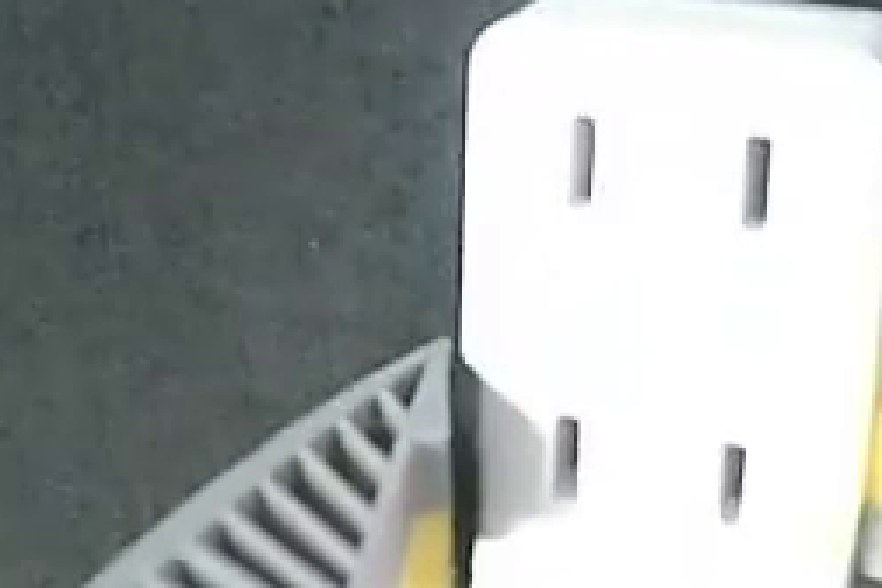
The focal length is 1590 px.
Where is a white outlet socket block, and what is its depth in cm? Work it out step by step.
Location: (691, 159)
Endpoints: (463, 338), (877, 381)
Size in pixels = √((877 − 463)² + (381 − 338)²) = 416 px
Real size ≈ 3.2 cm
Distance = focal length × real size / size in pixels = 1590 × 3.2 / 416 = 12.2 cm
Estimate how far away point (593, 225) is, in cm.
12.0
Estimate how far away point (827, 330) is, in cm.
11.7
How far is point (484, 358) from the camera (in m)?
0.124
